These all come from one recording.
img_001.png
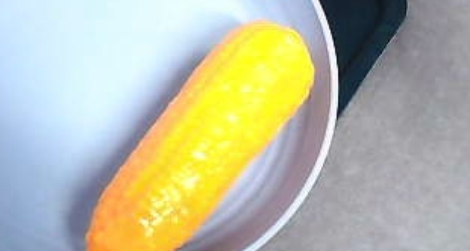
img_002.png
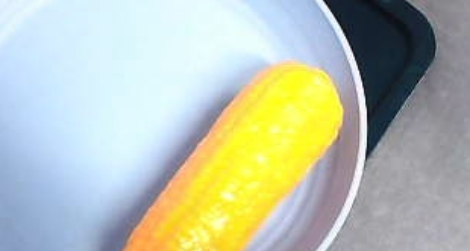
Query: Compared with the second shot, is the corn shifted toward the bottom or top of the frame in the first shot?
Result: top
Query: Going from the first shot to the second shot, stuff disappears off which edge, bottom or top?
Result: bottom
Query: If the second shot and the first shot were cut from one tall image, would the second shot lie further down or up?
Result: up
